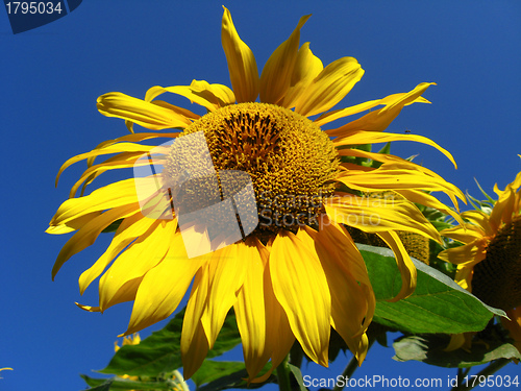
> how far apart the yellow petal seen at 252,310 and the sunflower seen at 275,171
About 11.4 cm.
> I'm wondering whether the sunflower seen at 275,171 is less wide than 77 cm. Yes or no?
Yes.
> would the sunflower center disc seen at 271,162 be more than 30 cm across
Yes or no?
No.
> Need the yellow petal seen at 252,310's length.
About 9.5 cm.
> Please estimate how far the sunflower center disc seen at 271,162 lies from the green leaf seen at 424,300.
About 15.8 cm.
